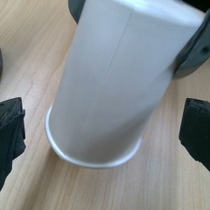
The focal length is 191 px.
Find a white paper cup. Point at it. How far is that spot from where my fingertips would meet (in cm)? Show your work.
Where the fingertips would meet: pixel (100, 108), depth ≈ 11.2 cm
White paper cup: pixel (108, 87), depth ≈ 9.2 cm
Forward = object depth − fingertip depth = 9.2 − 11.2 = -2.0 cm
Right of the fingertips ≈ 0.2 cm
Down from the fingertips ≈ -1.0 cm
Total distance = √(forward² + right² + down²) = √((-2.0)² + 0.2² + (-1.0)²) = 2.2 cm
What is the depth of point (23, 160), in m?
0.162
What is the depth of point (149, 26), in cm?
7.5
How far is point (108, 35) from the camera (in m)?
0.082
